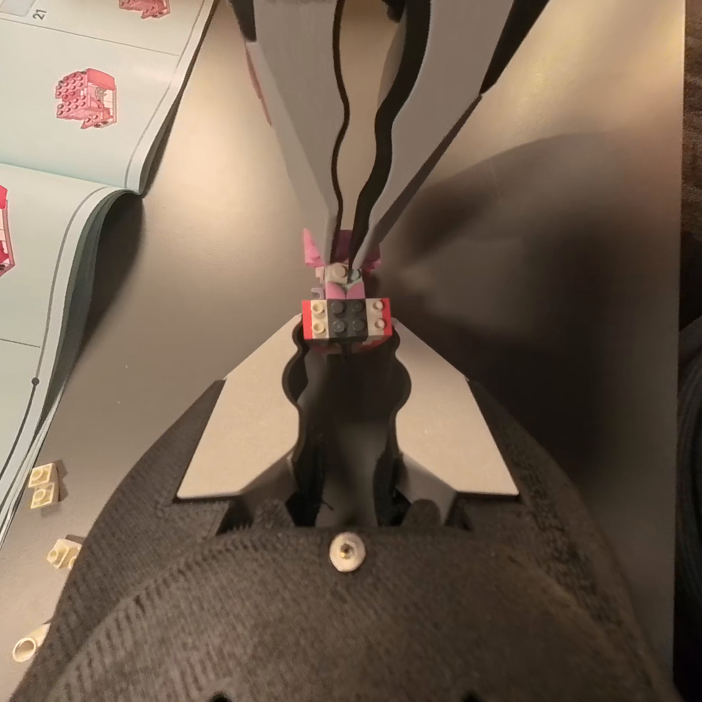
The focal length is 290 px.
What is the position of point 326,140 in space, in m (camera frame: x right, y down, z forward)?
(-0.007, -0.060, 0.084)

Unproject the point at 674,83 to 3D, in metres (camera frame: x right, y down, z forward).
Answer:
(0.235, -0.195, 0.214)

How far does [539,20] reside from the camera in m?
0.219

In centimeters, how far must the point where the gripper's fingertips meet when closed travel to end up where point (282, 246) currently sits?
5.8

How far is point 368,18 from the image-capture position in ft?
0.678

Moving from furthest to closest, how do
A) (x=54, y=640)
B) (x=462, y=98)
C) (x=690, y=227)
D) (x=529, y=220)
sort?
(x=690, y=227) > (x=529, y=220) > (x=462, y=98) > (x=54, y=640)

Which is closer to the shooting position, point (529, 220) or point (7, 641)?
point (7, 641)

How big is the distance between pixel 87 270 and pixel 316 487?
5.87 inches

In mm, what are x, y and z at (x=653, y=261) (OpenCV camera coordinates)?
(184, -54, 179)

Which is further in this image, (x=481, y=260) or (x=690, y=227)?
(x=690, y=227)

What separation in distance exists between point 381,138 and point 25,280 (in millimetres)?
164

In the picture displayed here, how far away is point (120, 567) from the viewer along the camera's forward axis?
5.1 centimetres

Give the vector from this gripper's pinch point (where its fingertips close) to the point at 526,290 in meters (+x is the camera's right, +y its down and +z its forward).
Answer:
(0.100, -0.019, 0.016)

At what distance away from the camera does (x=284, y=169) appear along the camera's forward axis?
0.571ft

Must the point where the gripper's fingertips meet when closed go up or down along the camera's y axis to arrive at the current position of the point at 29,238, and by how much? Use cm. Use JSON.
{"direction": "up", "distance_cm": 3.5}

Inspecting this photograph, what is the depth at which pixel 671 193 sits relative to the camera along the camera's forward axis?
0.628 feet

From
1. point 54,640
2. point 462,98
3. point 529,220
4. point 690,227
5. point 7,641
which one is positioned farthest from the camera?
point 690,227

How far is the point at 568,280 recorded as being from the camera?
0.564ft

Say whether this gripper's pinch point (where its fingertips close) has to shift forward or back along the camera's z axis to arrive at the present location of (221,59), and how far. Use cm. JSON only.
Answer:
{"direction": "forward", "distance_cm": 3.7}

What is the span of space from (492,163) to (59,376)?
0.266 meters

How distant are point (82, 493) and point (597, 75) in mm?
401

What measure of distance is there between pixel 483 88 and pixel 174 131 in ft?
0.585

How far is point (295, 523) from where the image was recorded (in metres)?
0.132

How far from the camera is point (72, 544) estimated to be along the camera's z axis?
12.3cm

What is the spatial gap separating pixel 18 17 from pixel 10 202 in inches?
6.17

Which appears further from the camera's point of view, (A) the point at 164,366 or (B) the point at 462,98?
(A) the point at 164,366

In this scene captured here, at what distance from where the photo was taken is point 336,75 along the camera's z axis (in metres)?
0.076
